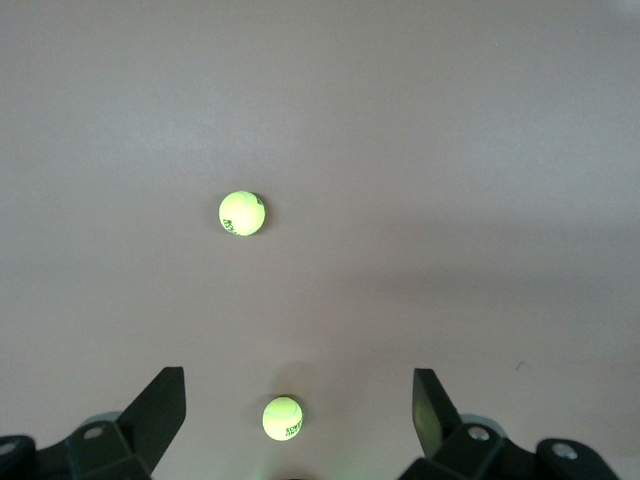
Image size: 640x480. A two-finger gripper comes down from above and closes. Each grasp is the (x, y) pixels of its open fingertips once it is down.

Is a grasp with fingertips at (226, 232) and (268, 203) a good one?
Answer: Yes

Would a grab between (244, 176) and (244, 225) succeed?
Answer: No

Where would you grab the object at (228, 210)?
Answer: [[229, 187], [258, 236]]

